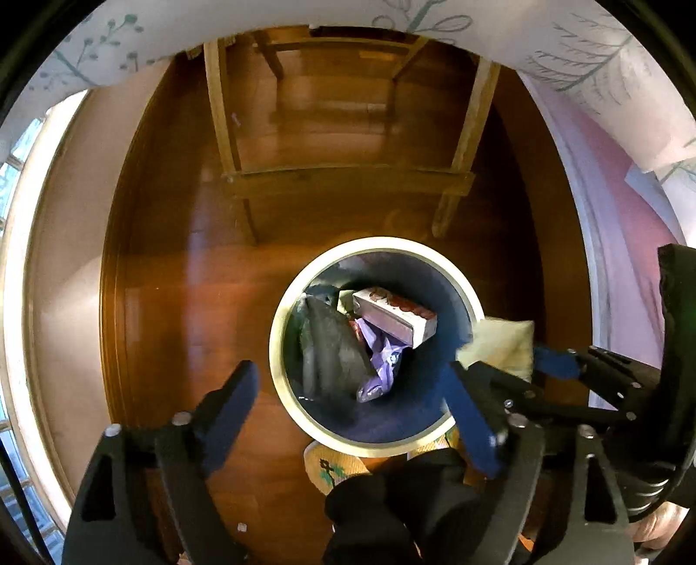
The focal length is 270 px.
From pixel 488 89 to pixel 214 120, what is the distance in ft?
1.266

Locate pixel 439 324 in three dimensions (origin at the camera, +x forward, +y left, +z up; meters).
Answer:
(0.344, -0.124, -0.043)

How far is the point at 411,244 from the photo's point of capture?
26.9 cm

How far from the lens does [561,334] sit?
1.202 feet

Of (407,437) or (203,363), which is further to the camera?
(203,363)

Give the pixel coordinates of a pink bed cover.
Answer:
(630, 244)

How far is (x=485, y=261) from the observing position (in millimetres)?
536

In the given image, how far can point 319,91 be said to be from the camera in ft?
1.807

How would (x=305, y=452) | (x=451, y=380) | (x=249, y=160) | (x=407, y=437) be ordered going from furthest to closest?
(x=249, y=160)
(x=305, y=452)
(x=407, y=437)
(x=451, y=380)

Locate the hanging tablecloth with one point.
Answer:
[608, 56]

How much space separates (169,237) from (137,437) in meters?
0.537

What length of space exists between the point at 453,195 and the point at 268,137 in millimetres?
424

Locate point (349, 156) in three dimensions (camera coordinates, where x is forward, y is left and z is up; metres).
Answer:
(0.539, -0.004, 0.302)

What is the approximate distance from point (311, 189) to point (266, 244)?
0.537ft

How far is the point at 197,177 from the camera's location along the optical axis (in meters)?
0.489

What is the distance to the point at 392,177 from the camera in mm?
375

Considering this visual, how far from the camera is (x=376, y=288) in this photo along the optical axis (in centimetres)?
41.4

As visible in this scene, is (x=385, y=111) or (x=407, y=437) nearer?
(x=407, y=437)

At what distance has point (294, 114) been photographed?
21.14 inches

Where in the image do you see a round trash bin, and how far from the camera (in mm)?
(279,348), 244 mm
